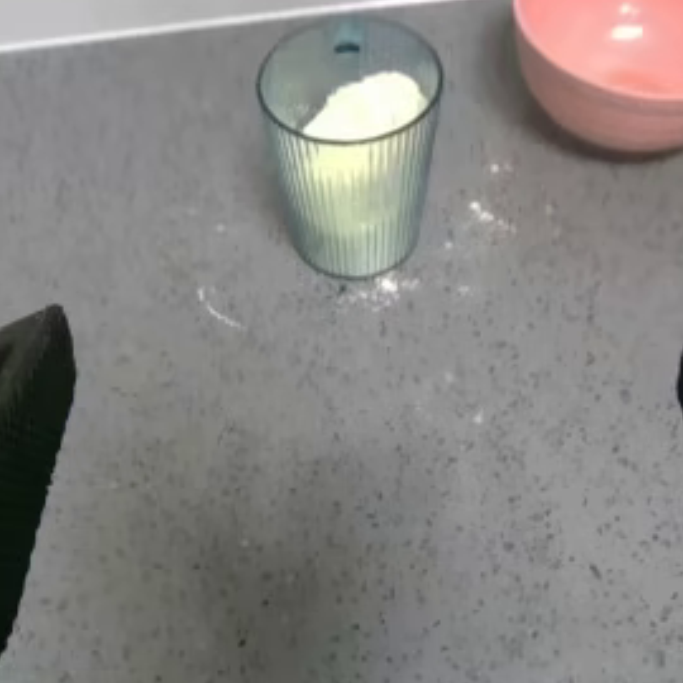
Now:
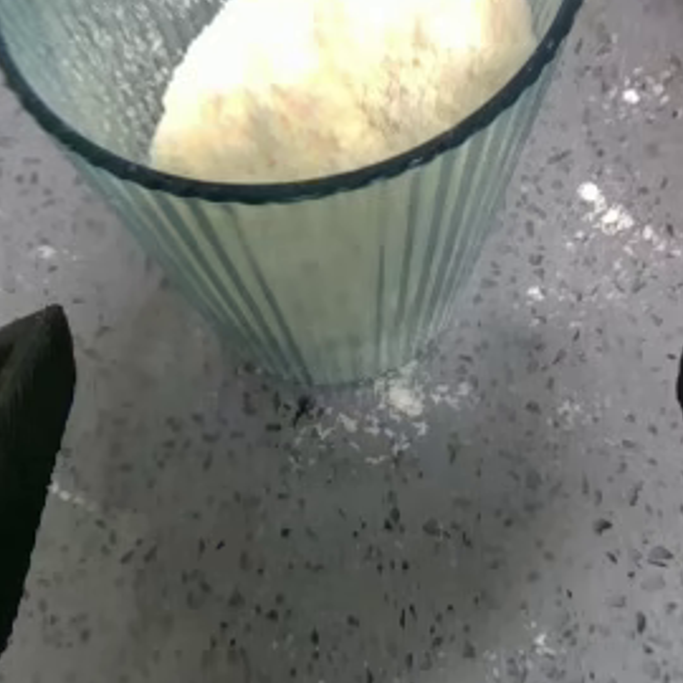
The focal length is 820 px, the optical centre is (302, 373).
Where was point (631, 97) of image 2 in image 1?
[494, 169]
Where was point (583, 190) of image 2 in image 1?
[471, 205]
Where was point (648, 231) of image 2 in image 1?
[500, 221]
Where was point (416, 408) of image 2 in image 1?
[393, 289]
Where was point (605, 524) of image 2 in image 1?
[476, 332]
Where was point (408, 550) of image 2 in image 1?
[388, 342]
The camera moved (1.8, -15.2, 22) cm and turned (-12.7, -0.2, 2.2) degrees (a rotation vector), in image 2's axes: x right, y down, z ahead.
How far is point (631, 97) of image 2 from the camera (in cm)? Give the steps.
Same point in image 1: (494, 169)
Lens distortion: small
With the camera's turn undone = (494, 169) rotated by (12.7, 0.2, -2.2) degrees = (502, -47)
Parallax in y = -47 - 97 = -144 px
Pixels from centre = -47 - 373 = -420 px
Depth = (focal length · move down - pixels from centre · move ahead) / parallax = (820 · (-15.2) - (-420) · 22) / (-144) = (-12464 - (-9240)) / (-144) = -3224 / (-144) = 22.4 cm
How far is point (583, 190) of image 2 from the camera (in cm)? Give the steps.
Same point in image 1: (471, 205)
Lens distortion: small
With the camera's turn undone = (471, 205) rotated by (12.7, 0.2, -2.2) degrees = (476, -4)
Parallax in y = -4 - 190 = -194 px
Pixels from centre = -4 - 373 = -377 px
Depth = (focal length · move down - pixels from centre · move ahead) / parallax = (820 · (-15.2) - (-377) · 22) / (-194) = (-12464 - (-8294)) / (-194) = -4170 / (-194) = 21.5 cm
